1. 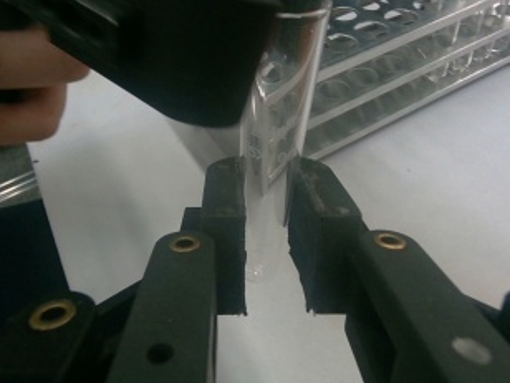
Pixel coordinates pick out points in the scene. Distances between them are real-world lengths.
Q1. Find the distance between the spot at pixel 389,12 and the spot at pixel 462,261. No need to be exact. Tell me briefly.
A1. ~15 cm

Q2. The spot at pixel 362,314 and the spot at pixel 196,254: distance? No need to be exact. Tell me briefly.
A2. Just about 4 cm.

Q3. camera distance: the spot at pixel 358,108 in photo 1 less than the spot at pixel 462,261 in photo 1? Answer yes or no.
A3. no

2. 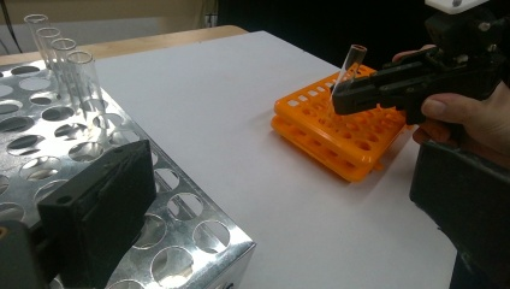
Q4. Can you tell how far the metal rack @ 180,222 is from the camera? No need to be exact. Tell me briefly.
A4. The camera is 14 cm from the metal rack @ 180,222.

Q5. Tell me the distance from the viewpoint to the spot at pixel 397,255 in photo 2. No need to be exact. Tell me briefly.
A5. It's about 23 cm away.

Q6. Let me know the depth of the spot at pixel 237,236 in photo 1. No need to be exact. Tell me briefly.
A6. 8 cm or so.

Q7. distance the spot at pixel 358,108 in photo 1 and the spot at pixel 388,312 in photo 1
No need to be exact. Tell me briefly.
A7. approx 19 cm

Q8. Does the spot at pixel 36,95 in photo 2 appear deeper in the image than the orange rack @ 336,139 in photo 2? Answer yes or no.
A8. no

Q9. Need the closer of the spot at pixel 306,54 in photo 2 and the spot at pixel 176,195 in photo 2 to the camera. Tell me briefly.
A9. It's the spot at pixel 176,195 in photo 2.

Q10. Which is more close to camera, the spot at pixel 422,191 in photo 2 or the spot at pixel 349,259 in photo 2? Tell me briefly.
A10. Pretty sure it's the spot at pixel 422,191 in photo 2.

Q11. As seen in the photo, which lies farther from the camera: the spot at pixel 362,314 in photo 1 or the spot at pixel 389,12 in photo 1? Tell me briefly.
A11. The spot at pixel 389,12 in photo 1 is more distant.

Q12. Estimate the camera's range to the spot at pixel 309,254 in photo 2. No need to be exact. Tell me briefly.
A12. 22 cm, roughly.

